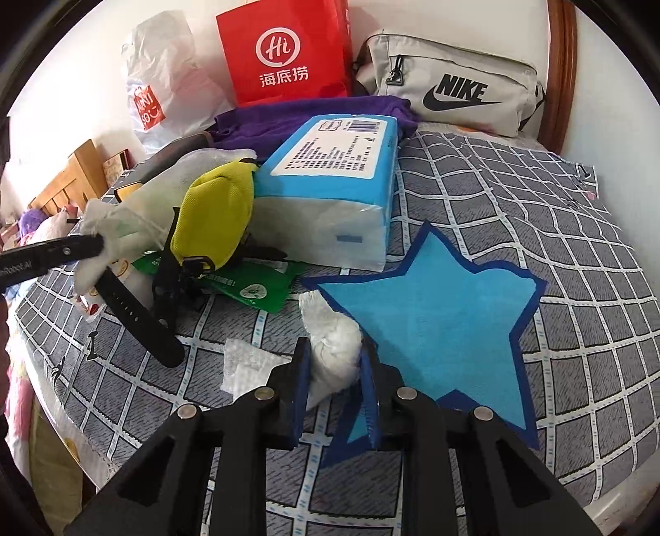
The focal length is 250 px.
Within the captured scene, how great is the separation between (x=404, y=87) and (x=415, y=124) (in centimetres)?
15.4

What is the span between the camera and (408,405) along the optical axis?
0.070 metres

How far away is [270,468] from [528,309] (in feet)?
0.550

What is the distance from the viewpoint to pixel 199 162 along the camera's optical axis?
16.4cm

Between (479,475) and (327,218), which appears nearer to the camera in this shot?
(479,475)

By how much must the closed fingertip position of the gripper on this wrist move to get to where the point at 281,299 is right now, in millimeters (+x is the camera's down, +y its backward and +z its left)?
(-25, -17, 33)

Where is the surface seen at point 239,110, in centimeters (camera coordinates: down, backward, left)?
(-34.2, -40.0, 19.4)

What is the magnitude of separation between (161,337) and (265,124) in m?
0.406

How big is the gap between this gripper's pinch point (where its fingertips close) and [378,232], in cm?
6.6

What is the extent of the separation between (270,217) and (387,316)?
0.088m

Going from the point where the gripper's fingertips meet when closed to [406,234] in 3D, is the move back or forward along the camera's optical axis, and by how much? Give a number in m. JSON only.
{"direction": "forward", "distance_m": 0.051}

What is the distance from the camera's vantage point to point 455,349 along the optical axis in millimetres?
118

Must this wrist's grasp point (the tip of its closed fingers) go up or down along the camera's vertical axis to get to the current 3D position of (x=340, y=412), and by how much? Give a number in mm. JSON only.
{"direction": "down", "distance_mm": 26}

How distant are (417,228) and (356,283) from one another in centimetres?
7.0

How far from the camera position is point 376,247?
145 mm

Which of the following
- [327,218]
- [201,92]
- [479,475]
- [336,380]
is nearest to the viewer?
[479,475]

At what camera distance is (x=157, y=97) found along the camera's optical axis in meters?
0.297

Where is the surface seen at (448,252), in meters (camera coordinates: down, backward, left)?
(-0.020, -0.164, -0.079)

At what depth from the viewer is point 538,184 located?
0.736 feet

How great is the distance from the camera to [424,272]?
0.154 metres

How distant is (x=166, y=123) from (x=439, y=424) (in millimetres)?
589

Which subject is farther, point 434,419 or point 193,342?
point 193,342

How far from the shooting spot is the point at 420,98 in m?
0.332

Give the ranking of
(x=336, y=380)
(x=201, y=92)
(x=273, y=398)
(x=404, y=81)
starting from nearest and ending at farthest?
(x=273, y=398) < (x=336, y=380) < (x=404, y=81) < (x=201, y=92)

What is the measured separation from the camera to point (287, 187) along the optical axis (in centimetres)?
13.3

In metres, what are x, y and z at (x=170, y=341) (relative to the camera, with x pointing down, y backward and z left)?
(0.038, -0.133, 0.104)

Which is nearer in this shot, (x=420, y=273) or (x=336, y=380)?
(x=336, y=380)
